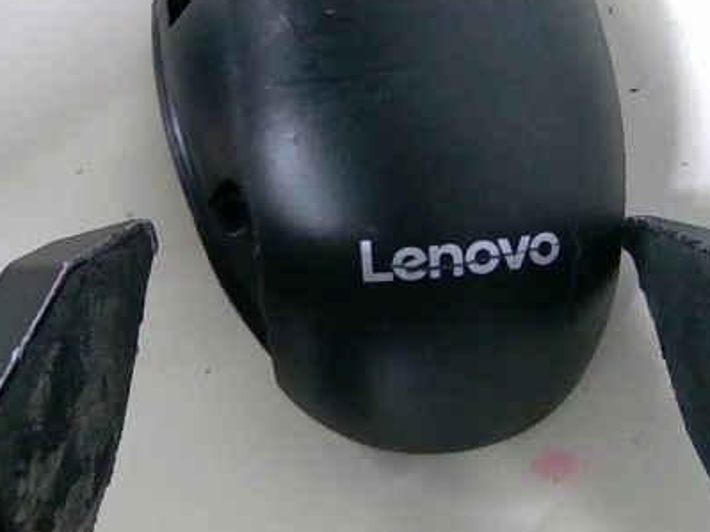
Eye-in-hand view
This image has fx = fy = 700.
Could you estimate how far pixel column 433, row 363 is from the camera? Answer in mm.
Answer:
It's about 96 mm away.
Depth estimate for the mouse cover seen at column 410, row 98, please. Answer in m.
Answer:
Maybe 0.094 m.
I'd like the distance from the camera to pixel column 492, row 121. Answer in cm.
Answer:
That's 9.4 cm.
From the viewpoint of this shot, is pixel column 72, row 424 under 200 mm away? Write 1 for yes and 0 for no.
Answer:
1
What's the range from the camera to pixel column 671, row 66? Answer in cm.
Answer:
12.3 cm or so.
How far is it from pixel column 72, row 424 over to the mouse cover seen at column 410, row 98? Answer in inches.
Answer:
That's roughly 2.3 in.
